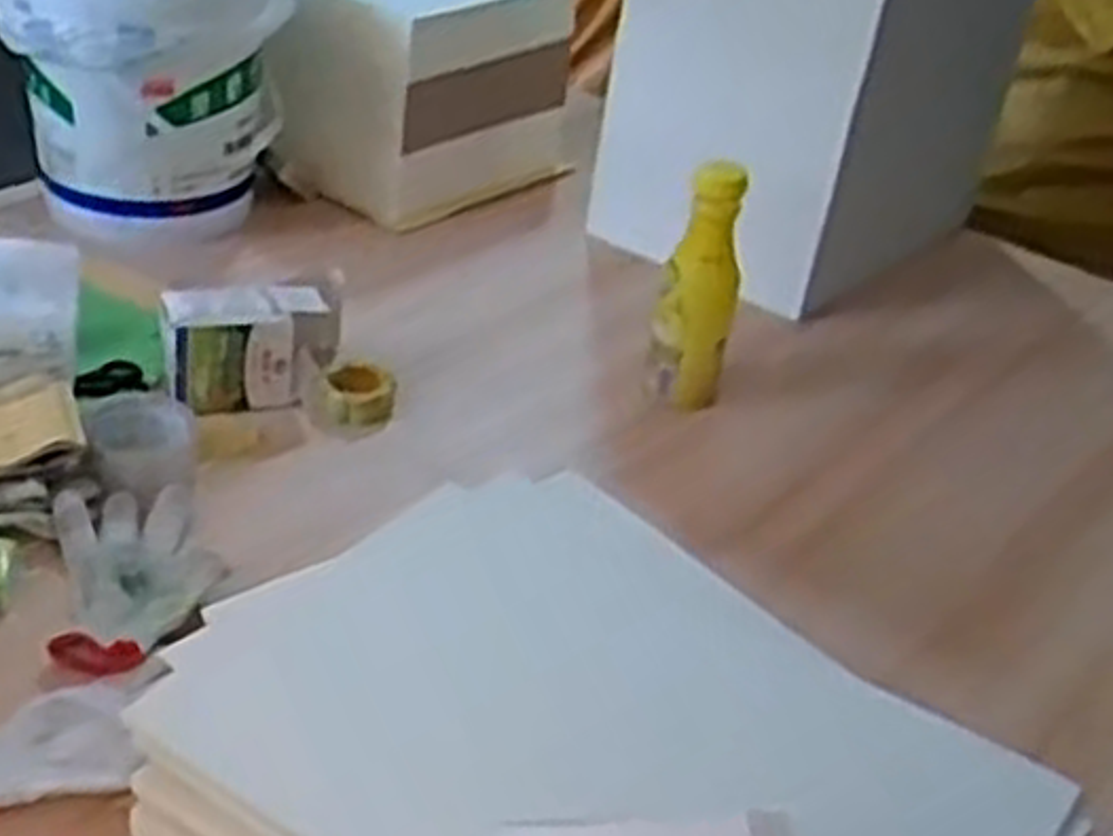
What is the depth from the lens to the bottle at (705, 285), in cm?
119.4
